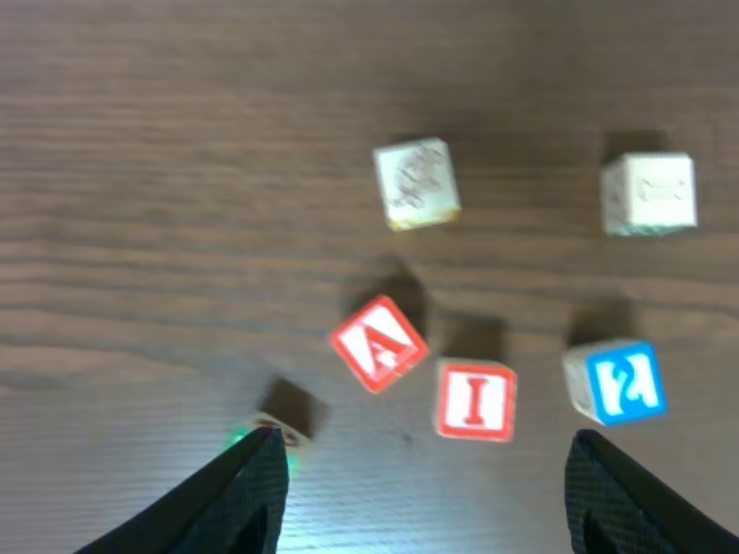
[request] Sliding the block at pixel (416, 182) away from the blue-faced cube at pixel (611, 367)? Push it right or left, as the camera sees it?
[reply] left
[request] True or false: from the camera, it is false that the block at pixel (416, 182) is left of the blue-faced cube at pixel (611, 367)?
[reply] false
